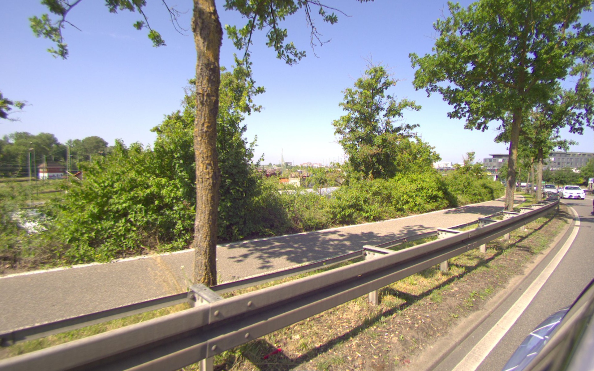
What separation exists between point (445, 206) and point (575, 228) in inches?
186

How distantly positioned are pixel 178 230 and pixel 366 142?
1110 centimetres

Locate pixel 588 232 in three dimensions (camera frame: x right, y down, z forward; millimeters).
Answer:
(8926, 1456, 9279)

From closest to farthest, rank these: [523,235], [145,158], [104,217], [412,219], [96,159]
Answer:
[104,217] → [96,159] → [145,158] → [523,235] → [412,219]

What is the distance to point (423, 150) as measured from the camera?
1934 centimetres

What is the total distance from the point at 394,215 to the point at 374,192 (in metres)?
1.03

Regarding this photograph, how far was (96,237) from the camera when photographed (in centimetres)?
495

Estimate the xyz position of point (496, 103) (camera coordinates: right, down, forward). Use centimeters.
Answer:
(614, -227, 926)

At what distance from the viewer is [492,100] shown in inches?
358

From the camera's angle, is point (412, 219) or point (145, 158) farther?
point (412, 219)

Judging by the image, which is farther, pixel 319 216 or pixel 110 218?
pixel 319 216

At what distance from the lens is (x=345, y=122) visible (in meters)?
15.6

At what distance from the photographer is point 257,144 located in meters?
7.47

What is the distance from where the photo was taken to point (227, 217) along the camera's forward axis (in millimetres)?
6124

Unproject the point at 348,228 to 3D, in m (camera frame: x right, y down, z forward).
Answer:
(1.49, 1.19, 8.29)

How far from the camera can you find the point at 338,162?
15259mm

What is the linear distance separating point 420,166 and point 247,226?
12353mm

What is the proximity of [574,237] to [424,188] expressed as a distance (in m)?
5.62

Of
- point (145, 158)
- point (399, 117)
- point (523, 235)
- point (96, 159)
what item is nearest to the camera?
point (96, 159)

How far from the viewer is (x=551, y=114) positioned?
18.2m

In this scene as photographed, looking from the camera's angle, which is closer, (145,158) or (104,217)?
(104,217)

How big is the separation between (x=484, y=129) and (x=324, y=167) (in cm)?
1169

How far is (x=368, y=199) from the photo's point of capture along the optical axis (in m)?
10.9
